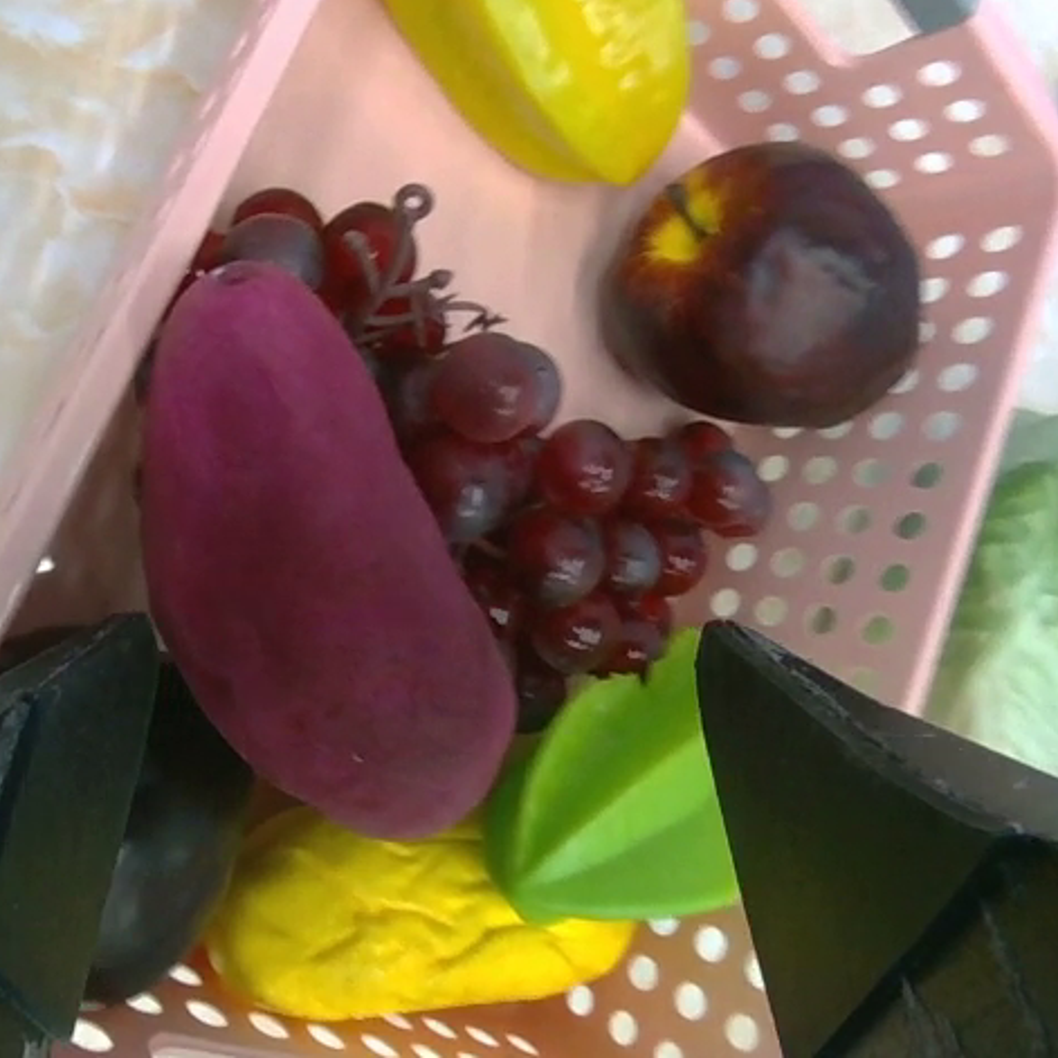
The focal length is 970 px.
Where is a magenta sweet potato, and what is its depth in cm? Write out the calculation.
Position in the image: (320, 618)
Opposite edges: (159, 631), (425, 505)
Size in pixels = √((425 − 159)² + (631 − 505)²) = 294 px
Actual size ≈ 4.3 cm
Distance from the camera = focal length × actual size / size in pixels = 970 × 4.3 / 294 = 14.2 cm
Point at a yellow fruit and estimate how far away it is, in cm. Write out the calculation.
Position in the image: (558, 64)
Opposite edges: (439, 81), (688, 81)
Size in pixels = 688 − 439 = 249 px
Actual size ≈ 5.9 cm
Distance from the camera = focal length × actual size / size in pixels = 970 × 5.9 / 249 = 23.0 cm
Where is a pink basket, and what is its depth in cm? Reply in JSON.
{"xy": [935, 113], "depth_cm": 26.1}
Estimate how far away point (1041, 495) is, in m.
0.276
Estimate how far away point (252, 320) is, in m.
0.125
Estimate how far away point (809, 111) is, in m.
0.277
